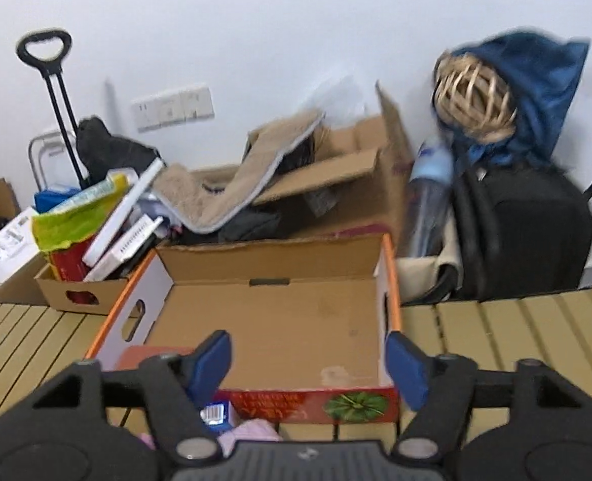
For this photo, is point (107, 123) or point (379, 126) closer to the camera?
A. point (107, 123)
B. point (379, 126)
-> B. point (379, 126)
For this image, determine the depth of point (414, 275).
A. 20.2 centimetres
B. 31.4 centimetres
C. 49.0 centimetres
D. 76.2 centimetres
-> C. 49.0 centimetres
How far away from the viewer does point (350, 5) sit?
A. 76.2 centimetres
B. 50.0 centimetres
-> A. 76.2 centimetres
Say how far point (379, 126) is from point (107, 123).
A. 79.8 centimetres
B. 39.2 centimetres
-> A. 79.8 centimetres
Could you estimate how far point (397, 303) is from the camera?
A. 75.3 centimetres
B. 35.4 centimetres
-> B. 35.4 centimetres
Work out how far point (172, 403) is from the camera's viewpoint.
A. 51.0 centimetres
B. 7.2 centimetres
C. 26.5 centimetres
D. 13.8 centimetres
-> B. 7.2 centimetres
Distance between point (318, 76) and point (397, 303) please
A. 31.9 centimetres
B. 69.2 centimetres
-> B. 69.2 centimetres
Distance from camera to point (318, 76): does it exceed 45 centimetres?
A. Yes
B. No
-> A. Yes
